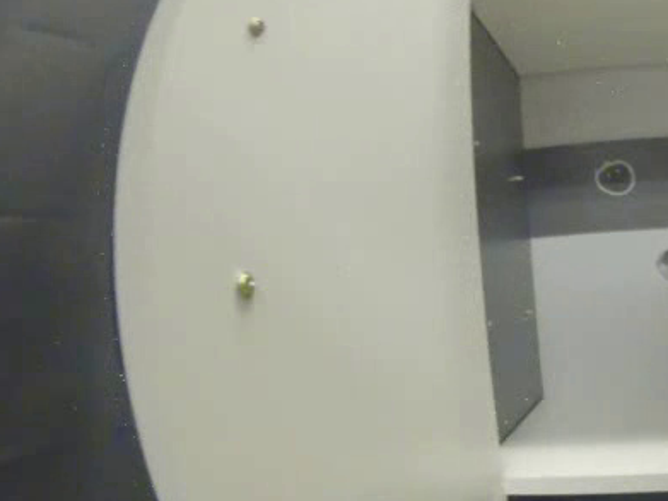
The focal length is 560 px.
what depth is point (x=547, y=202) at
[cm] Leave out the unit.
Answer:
57.0
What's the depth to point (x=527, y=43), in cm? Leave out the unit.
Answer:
51.2
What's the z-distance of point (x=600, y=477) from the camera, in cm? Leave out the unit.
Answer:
28.8
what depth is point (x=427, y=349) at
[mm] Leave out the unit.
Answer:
254
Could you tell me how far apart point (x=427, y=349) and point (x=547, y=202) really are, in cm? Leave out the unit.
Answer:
38.5
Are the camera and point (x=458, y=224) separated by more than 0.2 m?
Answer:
Yes
